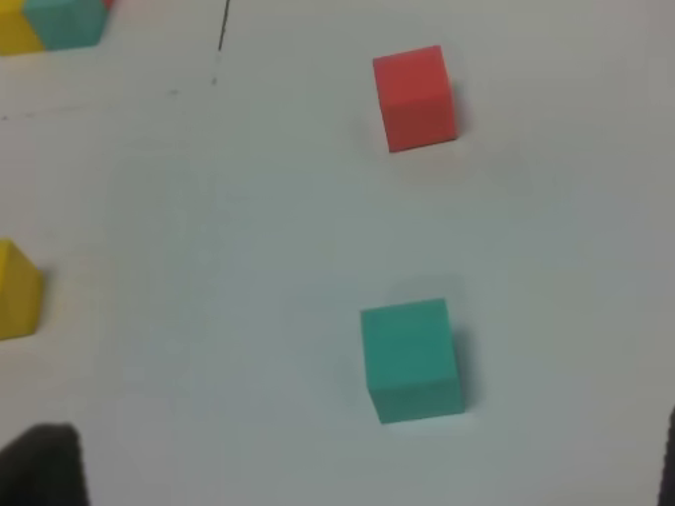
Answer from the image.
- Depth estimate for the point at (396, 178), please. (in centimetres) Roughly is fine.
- Around 46 cm
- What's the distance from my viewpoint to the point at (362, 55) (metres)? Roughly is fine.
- Around 0.53 m
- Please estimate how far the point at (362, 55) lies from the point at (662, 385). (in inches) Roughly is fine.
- Around 11 in
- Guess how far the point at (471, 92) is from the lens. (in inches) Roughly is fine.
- Around 19 in
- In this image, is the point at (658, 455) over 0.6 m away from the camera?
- No
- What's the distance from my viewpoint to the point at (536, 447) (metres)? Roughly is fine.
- Around 0.35 m
